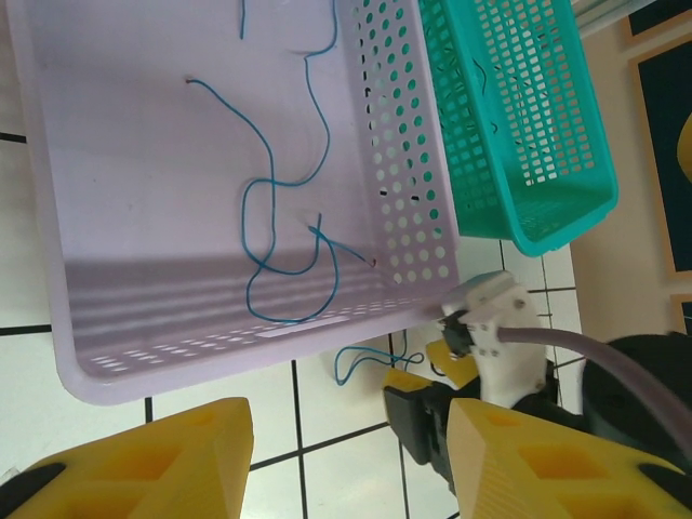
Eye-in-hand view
Prompt: For this image, determine the depth of the surface at column 647, row 495. Answer in centimeters. A rough figure will do. Tell me briefly.
Response: About 6cm from the camera.

Prompt: What's farther from the viewpoint: the surface at column 527, row 114 or the surface at column 359, row 274? Answer in a sentence.
Response: The surface at column 527, row 114 is the more distant one.

Prompt: For this image, determine the depth of the surface at column 230, row 20. Answer in centimeters. A rough figure will do. Answer in a sentence.
Response: I'd say 31cm.

Prompt: Tell me the distance from the camera to the surface at column 342, row 466. Answer in centimeters. A rough figure will do. Answer in a sentence.
Response: I'd estimate 32cm.

Prompt: Estimate the real-world distance between the surface at column 343, row 468 and the surface at column 647, row 495. Answer in centimeters. A rough figure will do. Tell me briefly.
Response: Straight line: 30cm.

Prompt: Tell me the distance from the camera to the surface at column 222, row 255. Answer in centimeters. A rough figure will do. Tell me briefly.
Response: Around 28cm.

Prompt: How far is the surface at column 343, row 468 from where the picture was taken (centimeters)? A rough figure will do. Answer in a sentence.
Response: I'd say 32cm.

